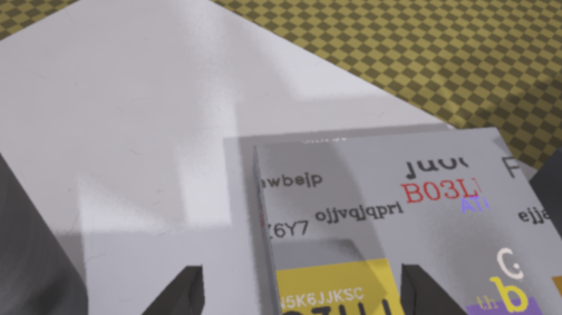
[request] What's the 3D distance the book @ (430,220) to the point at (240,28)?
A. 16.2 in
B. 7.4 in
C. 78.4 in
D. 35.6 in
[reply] B. 7.4 in
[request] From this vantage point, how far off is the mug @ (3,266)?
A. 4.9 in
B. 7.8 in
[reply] A. 4.9 in
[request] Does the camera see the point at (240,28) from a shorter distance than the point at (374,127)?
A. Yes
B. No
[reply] B. No
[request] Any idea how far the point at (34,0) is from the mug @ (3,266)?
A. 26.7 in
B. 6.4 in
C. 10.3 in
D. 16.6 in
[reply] C. 10.3 in
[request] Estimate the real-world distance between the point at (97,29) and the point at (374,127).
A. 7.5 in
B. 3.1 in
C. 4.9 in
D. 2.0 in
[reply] A. 7.5 in
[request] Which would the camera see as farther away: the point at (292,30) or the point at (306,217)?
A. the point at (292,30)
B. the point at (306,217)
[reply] A. the point at (292,30)
